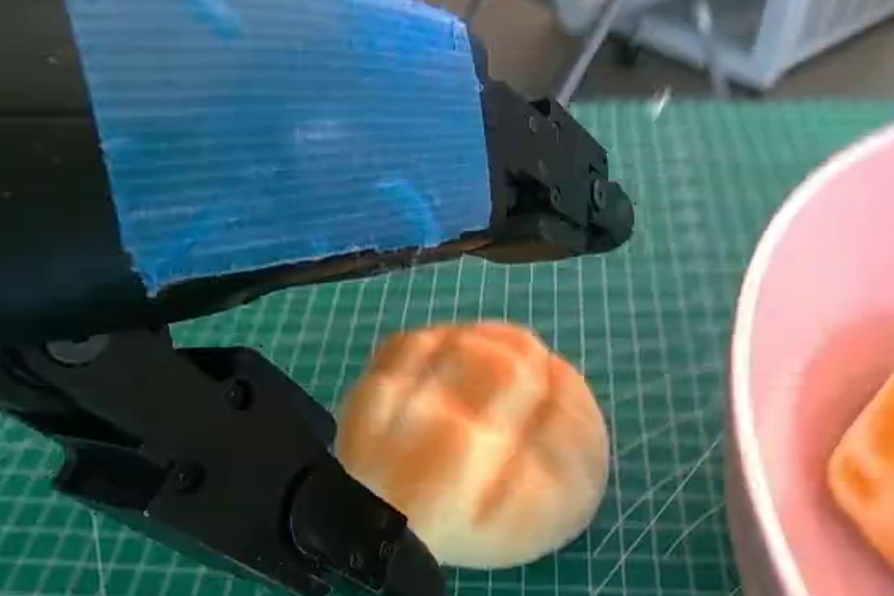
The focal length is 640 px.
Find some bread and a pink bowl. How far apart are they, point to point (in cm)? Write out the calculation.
Bread: at (468, 427), depth ≈ 16.0 cm
Pink bowl: at (881, 260), depth ≈ 16.3 cm
Difference in the image plane ≈ 11.5 cm
Depth difference = 16.3 − 16.0 = 0.3 cm
Total distance = √(difference in the image plane² + depth difference²) = √(11.5² + 0.3²) = 11.5 cm
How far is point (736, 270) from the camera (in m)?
0.25
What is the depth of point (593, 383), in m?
0.22
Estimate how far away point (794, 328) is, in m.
0.15
